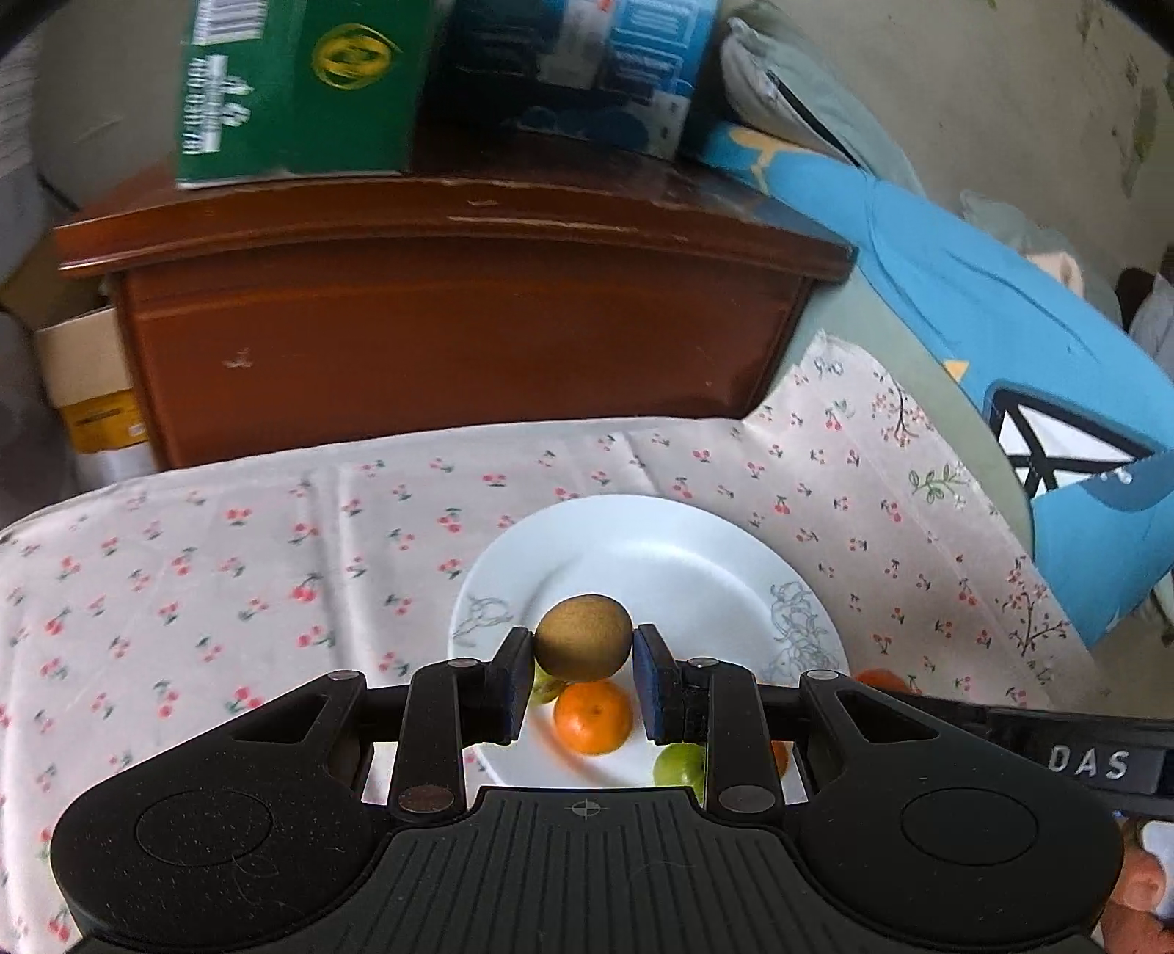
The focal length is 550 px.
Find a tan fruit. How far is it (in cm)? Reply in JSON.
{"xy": [585, 637], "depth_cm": 14.1}
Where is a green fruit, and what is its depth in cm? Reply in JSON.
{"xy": [682, 759], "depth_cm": 19.3}
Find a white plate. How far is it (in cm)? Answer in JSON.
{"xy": [719, 594], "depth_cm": 29.4}
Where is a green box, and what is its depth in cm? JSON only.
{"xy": [291, 87], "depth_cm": 15.2}
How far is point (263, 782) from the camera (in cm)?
5.7
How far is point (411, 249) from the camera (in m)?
0.239
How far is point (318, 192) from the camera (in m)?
0.189
